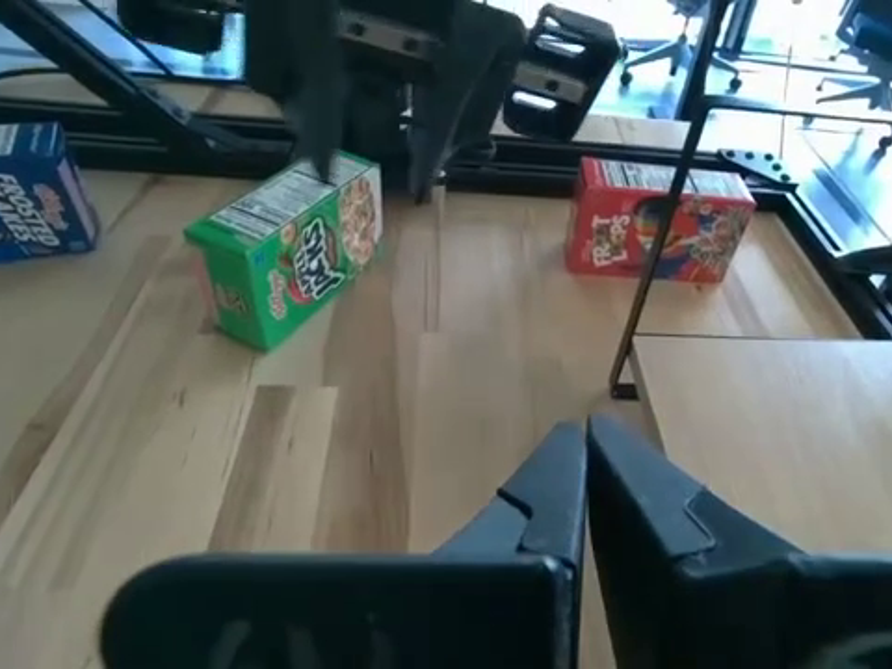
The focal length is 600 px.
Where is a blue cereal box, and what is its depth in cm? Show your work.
Position in the image: (8, 210)
Edges: (6, 124), (11, 261)
Size in the image = sqrt((11 - 6)^2 + (261 - 124)^2) = 137 px
Actual size: about 8.4 cm
Depth = focal length * actual size / size in the image = 600 * 8.4 / 137 = 36.8 cm
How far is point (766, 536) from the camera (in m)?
0.063
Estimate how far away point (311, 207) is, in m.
0.344
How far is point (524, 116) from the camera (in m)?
0.283
